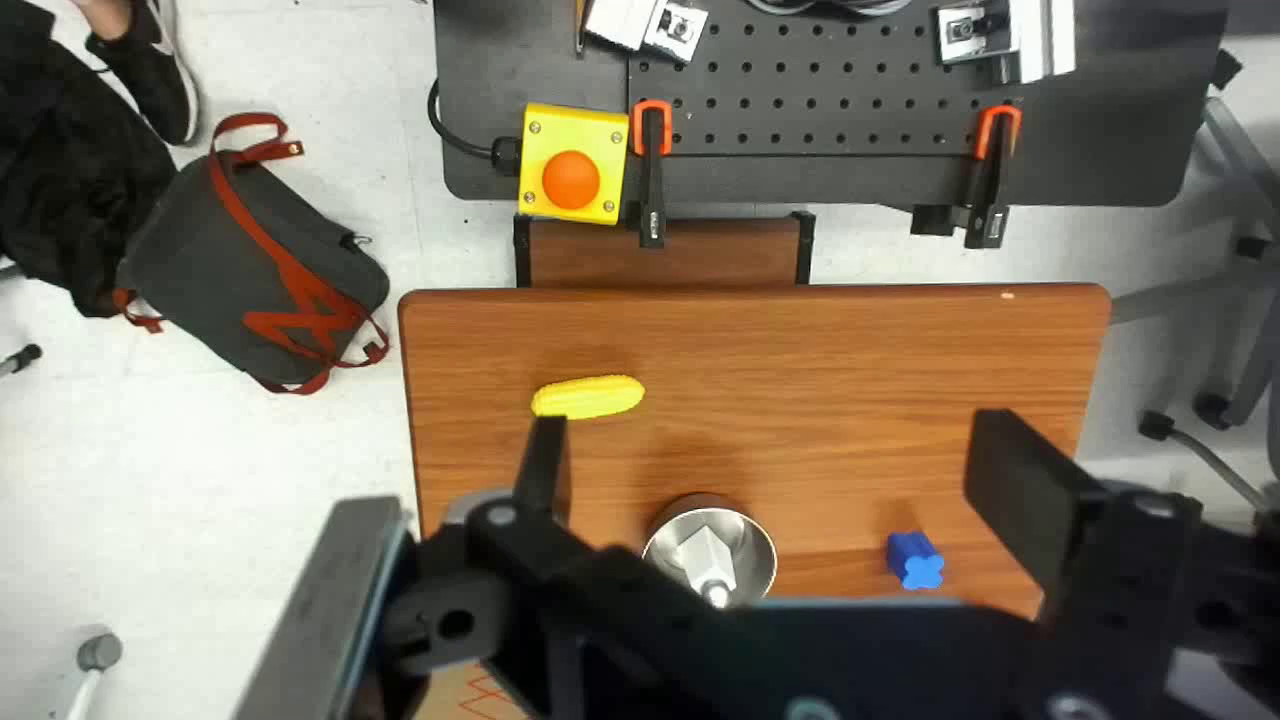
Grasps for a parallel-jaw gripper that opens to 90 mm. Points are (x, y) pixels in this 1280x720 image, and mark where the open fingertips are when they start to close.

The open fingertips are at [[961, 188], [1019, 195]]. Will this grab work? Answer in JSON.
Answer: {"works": true}

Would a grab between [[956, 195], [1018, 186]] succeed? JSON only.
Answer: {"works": true}

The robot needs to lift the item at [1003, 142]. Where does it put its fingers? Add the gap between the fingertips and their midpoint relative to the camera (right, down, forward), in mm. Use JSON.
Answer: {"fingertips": [[969, 177], [1010, 180]], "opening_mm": 35, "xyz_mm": [280, -147, 588]}

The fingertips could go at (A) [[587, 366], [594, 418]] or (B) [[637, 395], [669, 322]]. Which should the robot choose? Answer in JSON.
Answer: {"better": "A", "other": "finger_hits_object"}

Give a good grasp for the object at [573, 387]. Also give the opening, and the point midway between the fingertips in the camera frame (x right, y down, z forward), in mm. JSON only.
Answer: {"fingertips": [[582, 425], [614, 354]], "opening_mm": 70, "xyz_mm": [-37, 24, 621]}

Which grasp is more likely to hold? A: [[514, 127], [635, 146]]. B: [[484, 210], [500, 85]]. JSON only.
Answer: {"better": "A", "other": "misses"}

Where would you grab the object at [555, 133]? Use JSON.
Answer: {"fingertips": [[511, 156], [633, 170]]}

